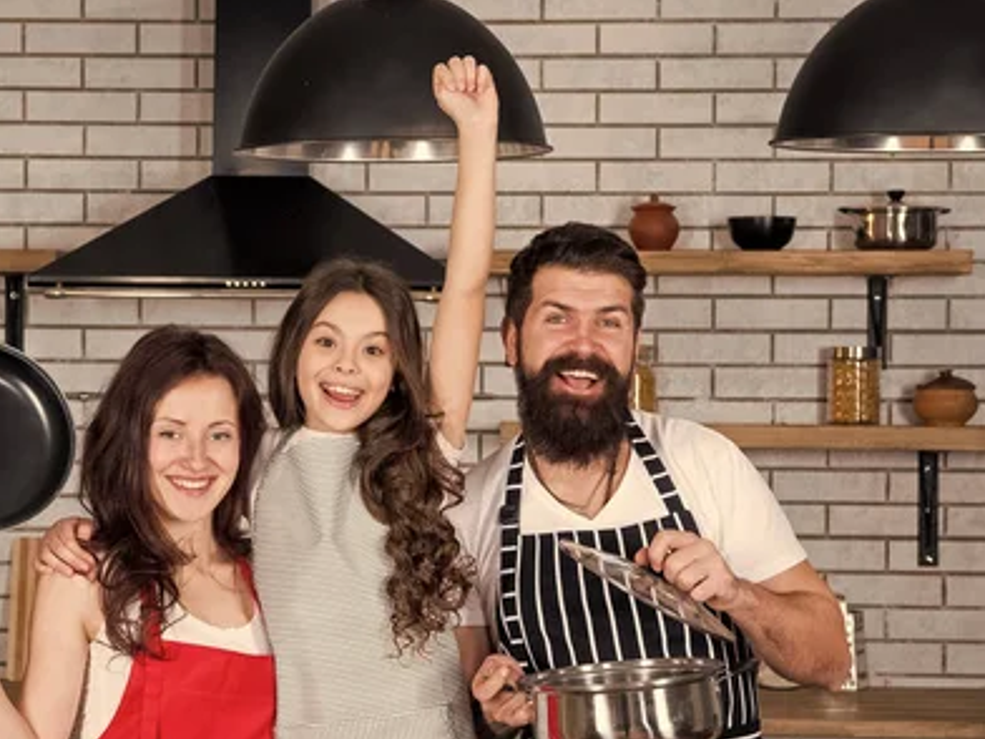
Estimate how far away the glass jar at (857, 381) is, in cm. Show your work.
Opposite edges: (853, 345), (853, 425)
Actual size ≈ 21.7 cm
Size in the image = 425 - 345 = 80 px
Focal length ≈ 2160 px
Depth = focal length · actual size / size in the image = 2160 · 21.7 / 80 = 585.9 cm
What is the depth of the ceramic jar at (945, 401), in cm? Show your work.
Opposite edges: (912, 399), (978, 399)
Actual size ≈ 18.0 cm
Size in the image = 978 - 912 = 66 px
Depth = focal length · actual size / size in the image = 2160 · 18.0 / 66 = 589.1 cm
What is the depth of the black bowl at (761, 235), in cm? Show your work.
Opposite edges: (727, 227), (796, 227)
Actual size ≈ 18.4 cm
Size in the image = 796 - 727 = 69 px
Depth = focal length · actual size / size in the image = 2160 · 18.4 / 69 = 576.0 cm
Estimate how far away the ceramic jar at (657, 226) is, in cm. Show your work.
Opposite edges: (655, 194), (655, 251)
Actual size ≈ 15.5 cm
Size in the image = 251 - 194 = 57 px
Depth = focal length · actual size / size in the image = 2160 · 15.5 / 57 = 587.4 cm
